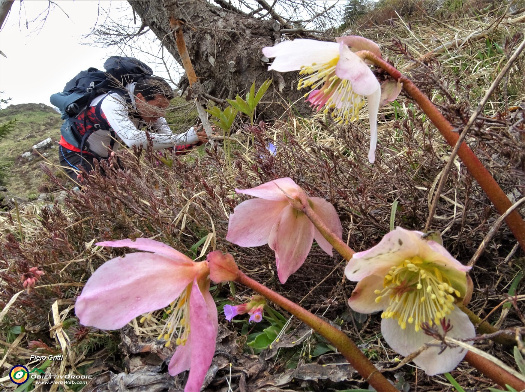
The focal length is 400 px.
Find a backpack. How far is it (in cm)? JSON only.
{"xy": [91, 90], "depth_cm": 236.5}
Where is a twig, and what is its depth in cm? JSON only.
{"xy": [189, 69], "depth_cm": 170.5}
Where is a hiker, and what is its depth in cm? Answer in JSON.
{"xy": [124, 124], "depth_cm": 225.4}
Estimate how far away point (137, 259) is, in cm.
67.1
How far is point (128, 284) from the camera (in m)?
0.669
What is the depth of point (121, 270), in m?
0.669
